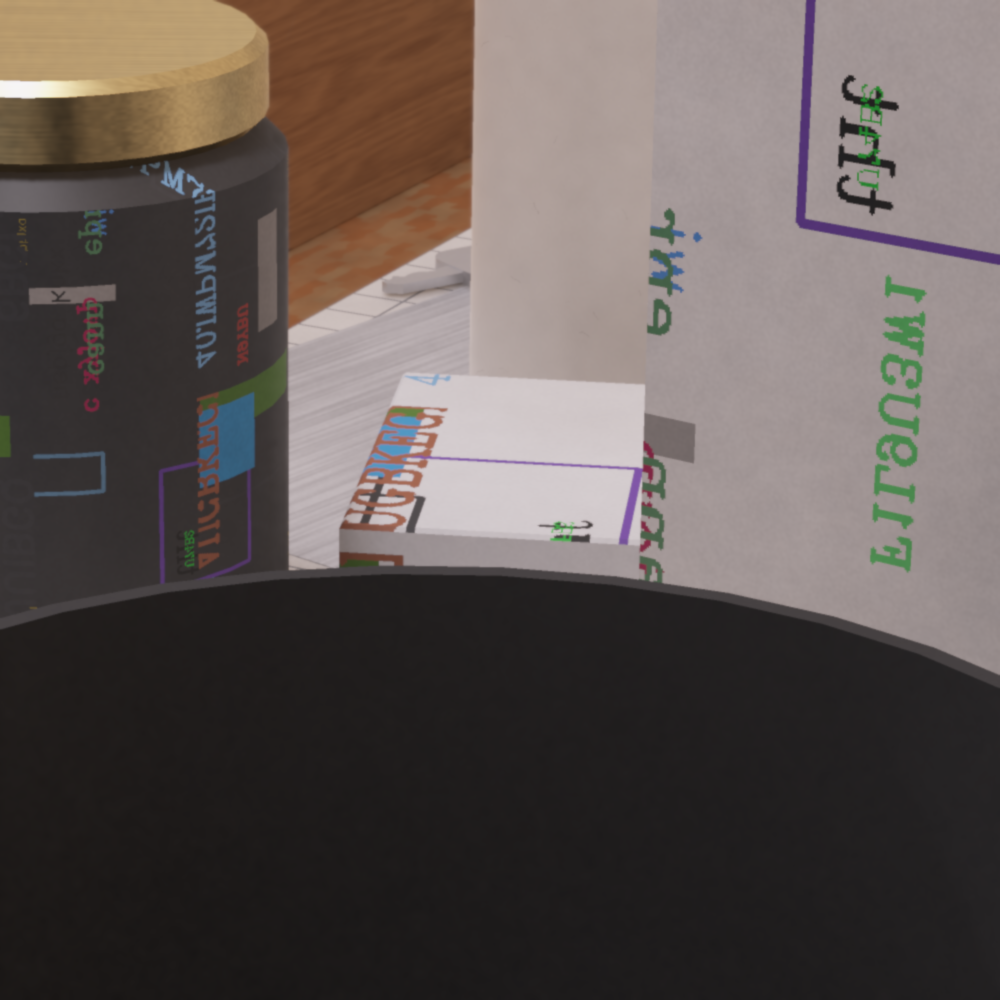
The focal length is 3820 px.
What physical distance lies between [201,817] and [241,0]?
2.522 m

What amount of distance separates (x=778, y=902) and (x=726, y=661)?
3.2 centimetres

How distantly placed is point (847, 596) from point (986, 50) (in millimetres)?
91

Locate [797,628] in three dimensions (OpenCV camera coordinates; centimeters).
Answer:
(3.7, 1.6, 47.6)

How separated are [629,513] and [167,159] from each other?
0.409ft

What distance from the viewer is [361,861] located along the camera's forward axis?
1.638 ft

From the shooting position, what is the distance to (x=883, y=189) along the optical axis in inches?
22.30

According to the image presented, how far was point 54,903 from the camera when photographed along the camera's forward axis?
0.484 m

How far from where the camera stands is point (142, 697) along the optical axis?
48.2 centimetres

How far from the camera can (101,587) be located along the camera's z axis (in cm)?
63.4

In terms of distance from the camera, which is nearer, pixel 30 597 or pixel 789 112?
pixel 789 112

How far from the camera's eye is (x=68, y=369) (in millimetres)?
619

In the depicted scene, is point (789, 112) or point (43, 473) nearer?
point (789, 112)

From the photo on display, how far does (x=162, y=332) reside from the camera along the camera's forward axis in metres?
0.623

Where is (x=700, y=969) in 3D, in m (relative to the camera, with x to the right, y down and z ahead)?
(0.026, 0.061, 0.497)

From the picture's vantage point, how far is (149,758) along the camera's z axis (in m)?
0.486

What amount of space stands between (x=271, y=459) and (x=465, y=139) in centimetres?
274.4

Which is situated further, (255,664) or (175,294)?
(175,294)

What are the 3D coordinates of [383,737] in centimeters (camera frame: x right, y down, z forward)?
(-1.5, 3.1, 49.4)

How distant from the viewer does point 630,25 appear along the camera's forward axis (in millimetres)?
778

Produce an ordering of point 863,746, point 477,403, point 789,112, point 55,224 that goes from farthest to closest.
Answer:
point 477,403
point 55,224
point 789,112
point 863,746

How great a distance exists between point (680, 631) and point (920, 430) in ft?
0.339

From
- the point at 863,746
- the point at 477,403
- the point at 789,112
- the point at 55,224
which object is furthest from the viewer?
the point at 477,403
